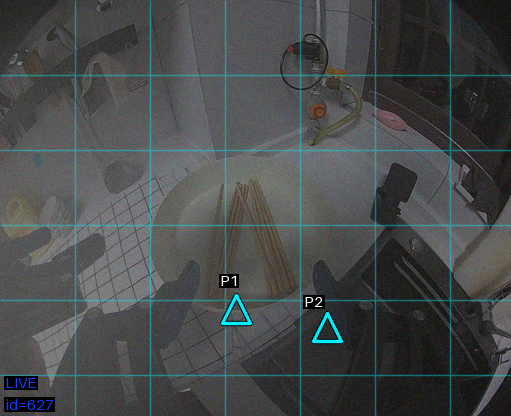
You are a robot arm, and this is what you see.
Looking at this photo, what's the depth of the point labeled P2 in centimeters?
The camera is 25.8 cm from the point labeled P2.
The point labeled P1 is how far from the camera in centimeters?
I'd estimate 26.1 cm.
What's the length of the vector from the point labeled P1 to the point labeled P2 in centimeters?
Around 14.5 cm, point to point.
